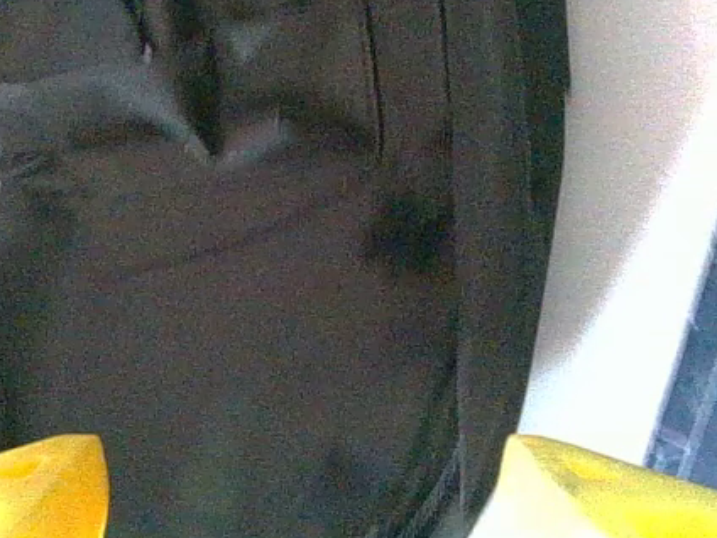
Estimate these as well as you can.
What's the depth to the spot at pixel (x=562, y=315)? No need to be exact. Say it as you would aloud.
=> Twenty centimetres
Give me the depth of the spot at pixel (x=523, y=330). No need to be exact. Say it as you would aloud.
=> Eighteen centimetres
What is the direct line distance between the spot at pixel (x=494, y=10) and the spot at pixel (x=180, y=137)? No need to be exact. Say it as you would aloud.
=> Thirteen centimetres
Length of the straight line joining the spot at pixel (x=562, y=315) and the spot at pixel (x=486, y=351)? No need to be exact. Say it as you would aloud.
=> Three centimetres
Measure the spot at pixel (x=252, y=298) to the spot at pixel (x=65, y=107), straight line. No need to be exact. Say it as you would aloud.
=> Twelve centimetres
camera to the spot at pixel (x=494, y=10) distance pls
No need to be exact. Say it as you would aloud.
=> Seventeen centimetres
Let me know the depth of the spot at pixel (x=180, y=137). No need to be exact. Say it as you would aloud.
=> Twenty-five centimetres
